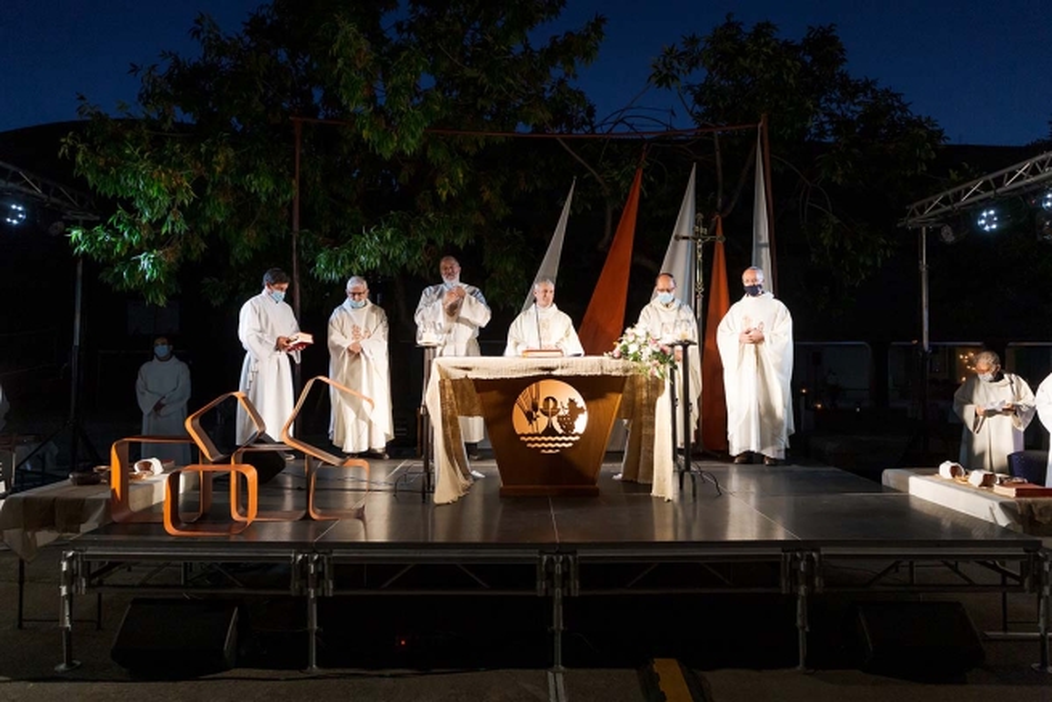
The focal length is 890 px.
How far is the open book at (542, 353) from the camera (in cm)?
644.3
